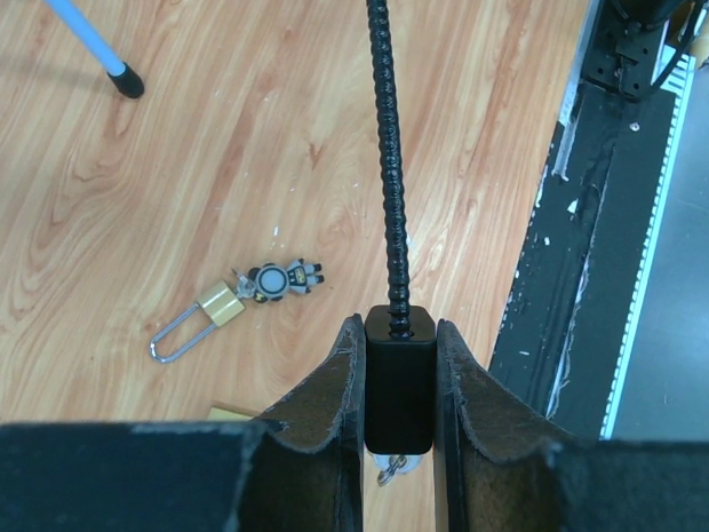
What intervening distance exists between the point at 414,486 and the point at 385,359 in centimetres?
33.7

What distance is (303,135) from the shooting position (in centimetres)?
43.7

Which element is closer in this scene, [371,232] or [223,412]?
[223,412]

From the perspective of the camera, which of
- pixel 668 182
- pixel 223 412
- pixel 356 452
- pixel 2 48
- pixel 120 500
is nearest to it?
pixel 120 500

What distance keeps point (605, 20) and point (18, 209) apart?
1.804ft

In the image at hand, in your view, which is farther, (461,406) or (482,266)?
(482,266)

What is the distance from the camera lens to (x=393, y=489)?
409mm

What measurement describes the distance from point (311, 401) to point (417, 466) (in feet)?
1.190

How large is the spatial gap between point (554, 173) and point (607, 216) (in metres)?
0.067

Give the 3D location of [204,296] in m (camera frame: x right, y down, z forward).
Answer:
(-0.117, 0.025, 0.406)

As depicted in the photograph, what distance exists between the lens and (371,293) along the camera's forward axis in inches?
16.79

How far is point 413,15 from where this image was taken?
1.500ft

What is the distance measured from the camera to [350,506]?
0.074 m

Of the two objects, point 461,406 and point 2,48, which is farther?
point 2,48

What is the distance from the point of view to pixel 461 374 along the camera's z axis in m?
0.097

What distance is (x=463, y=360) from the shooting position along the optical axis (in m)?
0.105

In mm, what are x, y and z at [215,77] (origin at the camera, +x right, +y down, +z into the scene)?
(-117, -161, 438)

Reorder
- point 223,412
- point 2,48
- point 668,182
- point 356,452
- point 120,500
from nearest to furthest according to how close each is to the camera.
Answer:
point 120,500 → point 356,452 → point 223,412 → point 2,48 → point 668,182

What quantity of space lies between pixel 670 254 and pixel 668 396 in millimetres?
136

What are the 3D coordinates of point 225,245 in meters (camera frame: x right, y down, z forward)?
(-0.104, -0.017, 0.422)

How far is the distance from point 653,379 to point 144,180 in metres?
0.483

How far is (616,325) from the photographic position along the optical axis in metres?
0.435

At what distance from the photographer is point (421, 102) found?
1.471 ft
